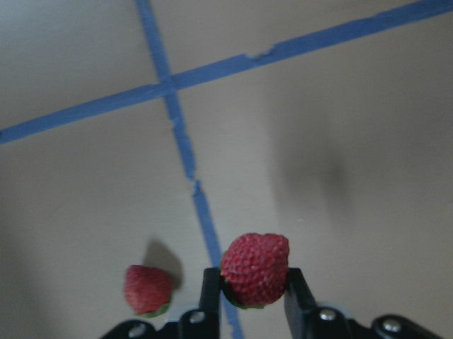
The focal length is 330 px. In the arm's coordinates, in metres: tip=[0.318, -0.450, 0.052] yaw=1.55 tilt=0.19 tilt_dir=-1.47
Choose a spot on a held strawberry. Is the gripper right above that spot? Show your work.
Held strawberry: at (255, 268)
Where the gripper would land: (252, 288)
Offset right in the image: about 0.005 m
Offset up in the image: about 0.020 m
Image right, in the arm's axes = (cos(yaw), sin(yaw)) = (cos(1.55), sin(1.55)) = (0.021, 1.000)
Image up, in the arm's axes = (-sin(yaw), cos(yaw)) = (-1.000, 0.021)
Move = offset right * image right + offset up * image up = 0.005 * (0.021, 1.000) + 0.020 * (-1.000, 0.021) = (-0.020, 0.005) m
Goal = tip + move = (0.318, -0.450) + (-0.020, 0.005) = (0.298, -0.445) m
Distance to move = sqrt((-0.020)^2 + 0.005^2) = 0.021 m
Lined up (within 0.02 m)? 0.021 >= 0.02, so no
